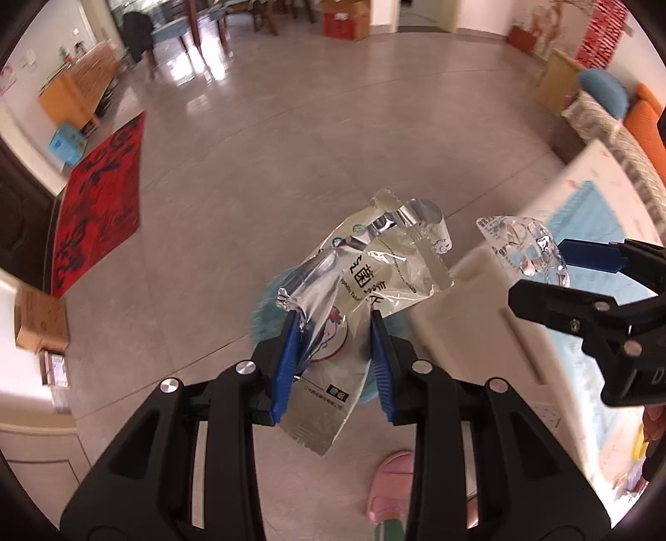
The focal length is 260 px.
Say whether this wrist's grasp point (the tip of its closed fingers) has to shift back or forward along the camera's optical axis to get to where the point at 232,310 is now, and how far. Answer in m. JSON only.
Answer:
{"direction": "forward", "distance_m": 0.497}

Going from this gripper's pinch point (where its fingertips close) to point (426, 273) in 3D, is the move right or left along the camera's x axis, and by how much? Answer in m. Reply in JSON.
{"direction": "right", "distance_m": 0.043}

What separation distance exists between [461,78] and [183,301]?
5.858 ft

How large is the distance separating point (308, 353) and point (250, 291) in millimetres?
594

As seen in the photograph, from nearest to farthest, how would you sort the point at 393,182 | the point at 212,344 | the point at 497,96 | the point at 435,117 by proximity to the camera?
the point at 212,344 → the point at 393,182 → the point at 435,117 → the point at 497,96

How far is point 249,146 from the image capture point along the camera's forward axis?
0.866 metres

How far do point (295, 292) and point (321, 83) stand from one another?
50.89 inches

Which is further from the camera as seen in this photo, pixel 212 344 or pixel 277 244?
pixel 277 244

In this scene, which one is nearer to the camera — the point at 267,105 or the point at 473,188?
the point at 473,188

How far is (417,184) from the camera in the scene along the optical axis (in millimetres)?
776

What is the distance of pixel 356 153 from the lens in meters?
0.832

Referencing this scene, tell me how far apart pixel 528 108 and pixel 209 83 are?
78.22 inches

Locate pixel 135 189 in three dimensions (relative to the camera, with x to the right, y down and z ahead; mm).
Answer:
(-856, -311, 827)

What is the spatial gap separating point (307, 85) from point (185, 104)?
719 millimetres

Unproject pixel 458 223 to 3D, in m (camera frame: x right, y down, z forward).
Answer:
(0.376, -0.116, 0.717)

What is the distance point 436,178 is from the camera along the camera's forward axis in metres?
0.787

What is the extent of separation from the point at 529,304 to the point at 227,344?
65.6 cm

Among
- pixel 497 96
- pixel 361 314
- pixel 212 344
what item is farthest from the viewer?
pixel 497 96

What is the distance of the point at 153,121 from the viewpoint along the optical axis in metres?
1.047

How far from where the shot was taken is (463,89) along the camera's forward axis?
3.504 ft

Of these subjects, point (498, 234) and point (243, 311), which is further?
point (243, 311)

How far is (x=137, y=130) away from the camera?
40.80 inches

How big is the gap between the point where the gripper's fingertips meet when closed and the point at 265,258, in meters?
0.586

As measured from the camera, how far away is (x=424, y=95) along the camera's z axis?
3.300 ft

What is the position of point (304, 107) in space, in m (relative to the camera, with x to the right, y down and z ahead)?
(-0.131, -0.664, 0.960)

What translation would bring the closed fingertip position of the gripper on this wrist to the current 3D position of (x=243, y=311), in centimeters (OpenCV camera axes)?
(-23.6, 9.4, 49.7)

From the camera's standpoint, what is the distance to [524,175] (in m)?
0.811
